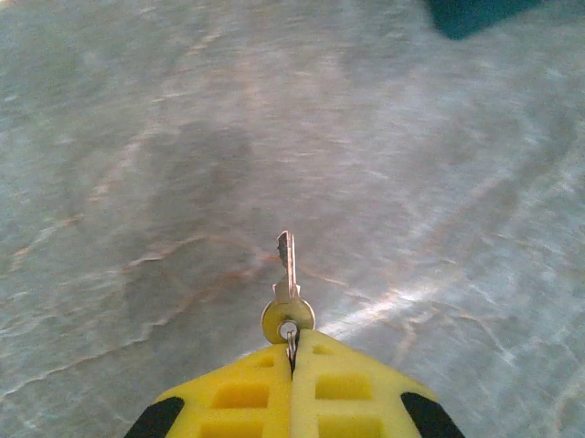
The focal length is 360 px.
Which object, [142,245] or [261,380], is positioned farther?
[142,245]

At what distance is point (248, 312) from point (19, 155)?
0.275ft

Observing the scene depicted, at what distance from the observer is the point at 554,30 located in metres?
0.135

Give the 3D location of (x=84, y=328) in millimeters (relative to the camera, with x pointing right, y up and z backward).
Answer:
(-65, -35, -113)

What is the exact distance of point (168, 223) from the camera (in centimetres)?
11.4

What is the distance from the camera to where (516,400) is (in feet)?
0.525

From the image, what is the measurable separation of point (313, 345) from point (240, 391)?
21mm

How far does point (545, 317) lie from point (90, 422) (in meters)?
0.184

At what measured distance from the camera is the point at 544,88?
0.452ft

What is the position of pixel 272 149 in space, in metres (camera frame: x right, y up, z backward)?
(-0.005, 0.023, -0.118)

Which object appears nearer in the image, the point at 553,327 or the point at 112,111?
the point at 112,111

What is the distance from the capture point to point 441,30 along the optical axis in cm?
12.4

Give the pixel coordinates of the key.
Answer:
[289,274]

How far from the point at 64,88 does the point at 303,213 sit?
0.265 feet

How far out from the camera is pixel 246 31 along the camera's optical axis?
11.0 centimetres

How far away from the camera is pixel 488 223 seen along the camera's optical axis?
5.57 inches

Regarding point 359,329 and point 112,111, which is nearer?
point 112,111

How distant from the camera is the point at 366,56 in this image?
4.72 inches
